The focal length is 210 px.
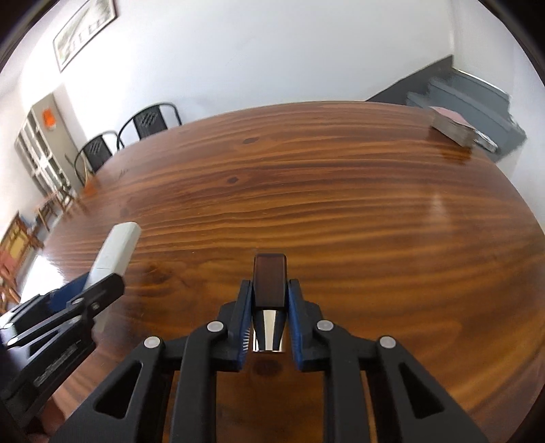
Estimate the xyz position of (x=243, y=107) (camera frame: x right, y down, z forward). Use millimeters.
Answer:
(-194, -993, 1438)

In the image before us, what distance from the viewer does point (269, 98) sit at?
1372 mm

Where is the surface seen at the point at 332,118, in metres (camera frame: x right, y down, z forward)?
(0.122, -0.219, 0.345)

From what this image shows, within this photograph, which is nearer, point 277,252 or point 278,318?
point 278,318

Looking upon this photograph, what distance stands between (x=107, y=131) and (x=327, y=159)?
91.88 inches

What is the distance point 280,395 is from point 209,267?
11.5 centimetres

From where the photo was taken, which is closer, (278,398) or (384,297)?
(278,398)

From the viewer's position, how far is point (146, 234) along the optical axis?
0.216 m

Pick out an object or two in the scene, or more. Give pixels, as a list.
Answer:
- thick book (451,127)

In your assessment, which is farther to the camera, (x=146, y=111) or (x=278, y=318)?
(x=146, y=111)

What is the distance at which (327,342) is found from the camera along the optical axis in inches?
2.58

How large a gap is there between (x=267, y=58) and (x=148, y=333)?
65.08 inches

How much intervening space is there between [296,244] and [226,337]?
0.367ft

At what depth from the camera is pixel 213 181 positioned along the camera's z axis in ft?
0.845

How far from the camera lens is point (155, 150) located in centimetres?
40.4

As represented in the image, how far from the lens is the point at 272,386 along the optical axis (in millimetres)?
104

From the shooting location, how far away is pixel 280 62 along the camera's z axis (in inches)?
44.55

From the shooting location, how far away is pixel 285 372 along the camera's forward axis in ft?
0.357
